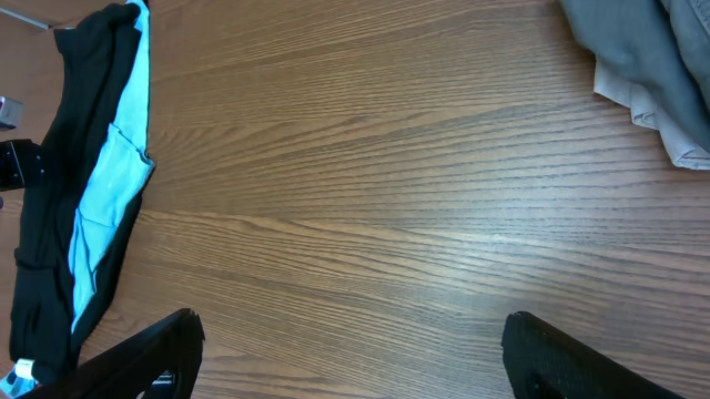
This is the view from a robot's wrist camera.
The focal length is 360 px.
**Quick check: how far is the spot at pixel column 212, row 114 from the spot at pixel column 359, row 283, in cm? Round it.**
32

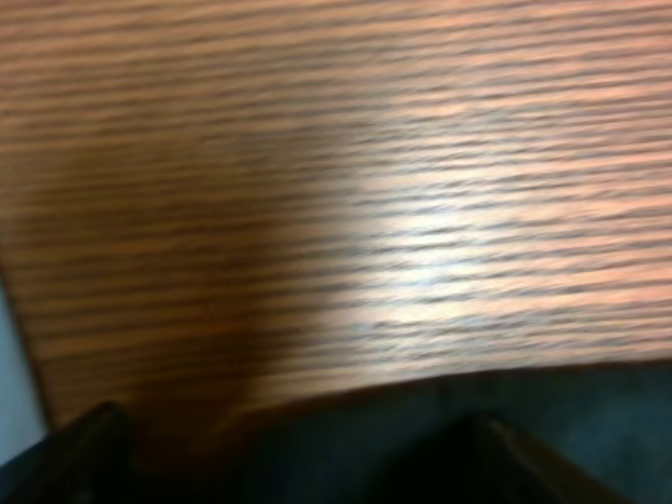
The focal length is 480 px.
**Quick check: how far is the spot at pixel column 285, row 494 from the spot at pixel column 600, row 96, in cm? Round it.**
10

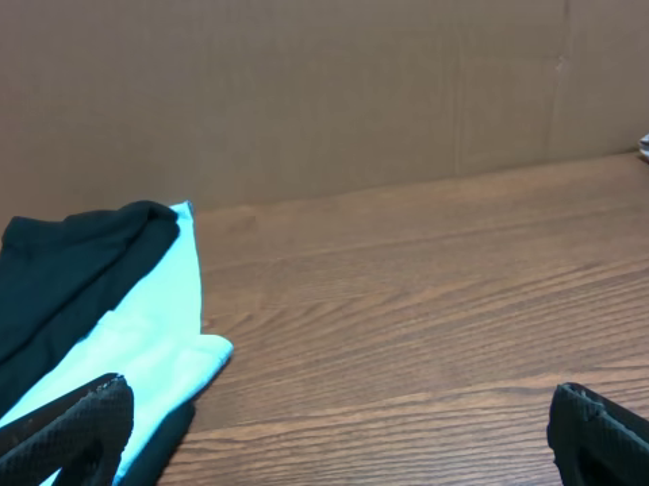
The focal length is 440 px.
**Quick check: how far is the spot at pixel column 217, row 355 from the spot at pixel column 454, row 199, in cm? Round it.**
36

